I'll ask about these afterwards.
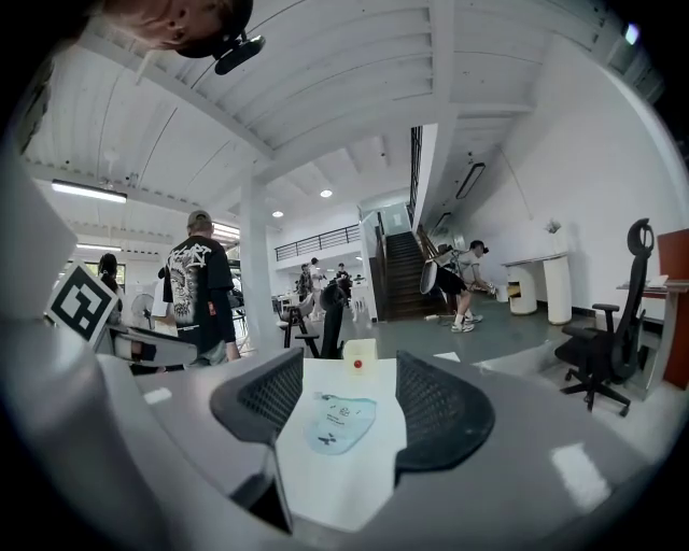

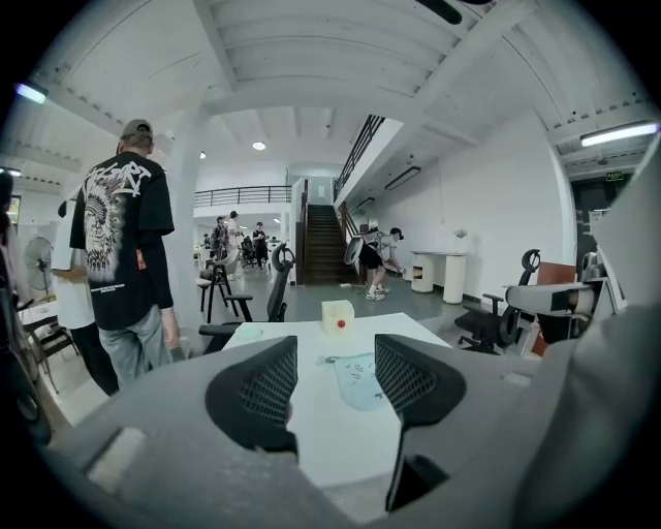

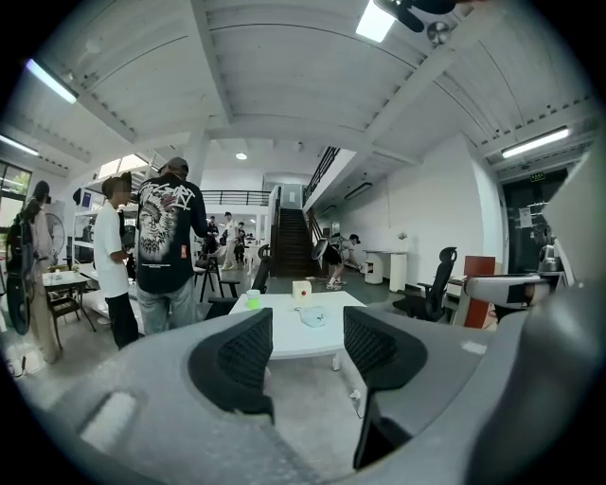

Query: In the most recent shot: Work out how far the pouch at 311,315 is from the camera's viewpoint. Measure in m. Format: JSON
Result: {"result_m": 0.62}
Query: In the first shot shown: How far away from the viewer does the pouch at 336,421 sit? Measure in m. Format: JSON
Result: {"result_m": 0.31}
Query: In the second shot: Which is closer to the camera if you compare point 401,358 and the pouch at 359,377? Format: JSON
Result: {"result": "point 401,358"}
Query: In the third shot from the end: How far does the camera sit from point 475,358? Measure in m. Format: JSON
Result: {"result_m": 1.12}
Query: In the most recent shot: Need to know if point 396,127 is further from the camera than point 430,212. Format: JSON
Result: {"result": false}
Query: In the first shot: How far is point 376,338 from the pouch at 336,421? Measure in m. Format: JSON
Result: {"result_m": 2.09}
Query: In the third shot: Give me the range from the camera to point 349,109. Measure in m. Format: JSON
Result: {"result_m": 1.46}
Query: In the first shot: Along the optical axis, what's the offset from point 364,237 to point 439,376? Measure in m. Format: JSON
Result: {"result_m": -3.24}
